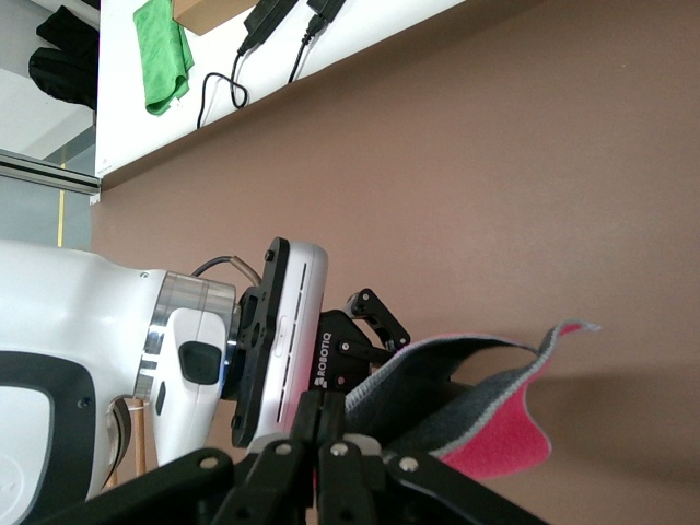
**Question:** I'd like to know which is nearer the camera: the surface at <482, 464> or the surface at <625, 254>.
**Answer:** The surface at <482, 464>.

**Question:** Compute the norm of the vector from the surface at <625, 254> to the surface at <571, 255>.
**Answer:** 5.1 centimeters.

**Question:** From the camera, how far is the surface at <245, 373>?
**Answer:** 26.4 centimeters.

